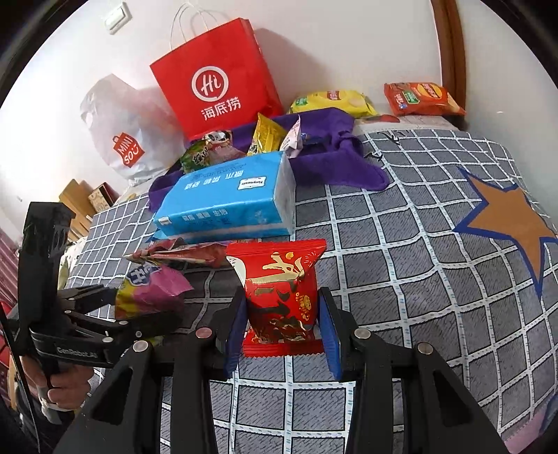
Tell me the distance from the viewpoint to the yellow chip bag at [331, 101]. In m, please. -> 0.381m
Tell me the distance from the viewpoint to the orange chip bag at [422, 98]. In m, please. -> 0.330m
Tell me the distance from the viewpoint to the white plastic bag at [122, 136]. In m, please. -> 0.380m
Tell me the distance from the viewpoint to the tissue pack at [227, 199]. In m, please. -> 0.195m
Tell me the distance from the viewpoint to the grey checked bedcover at [401, 279]. In m, please. -> 0.154m
Tell me the distance from the viewpoint to the red snack packet at [279, 290]. In m, please. -> 0.103m
i need the depth for the red paper bag at [216, 80]
In m, please. -> 0.340m
From the camera's point of view, how much farther is the point at [330, 88] than the point at [416, 130] (m)? -> 0.147m
